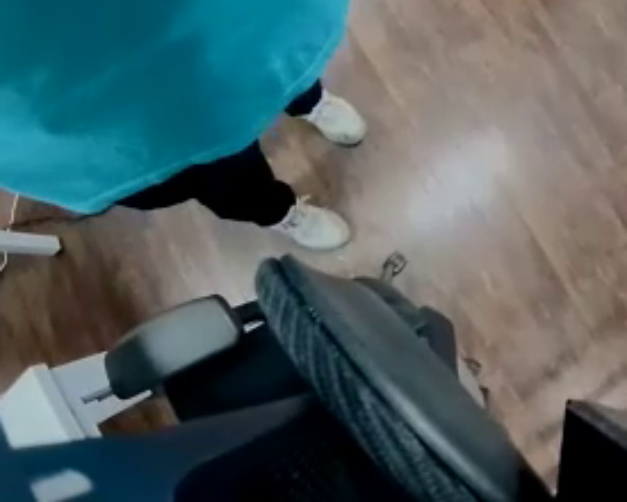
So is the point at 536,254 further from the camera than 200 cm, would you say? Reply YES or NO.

NO.

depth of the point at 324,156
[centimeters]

111.1

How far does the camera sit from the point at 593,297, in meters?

0.866

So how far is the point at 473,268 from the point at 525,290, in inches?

7.4

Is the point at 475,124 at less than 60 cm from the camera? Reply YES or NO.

NO.

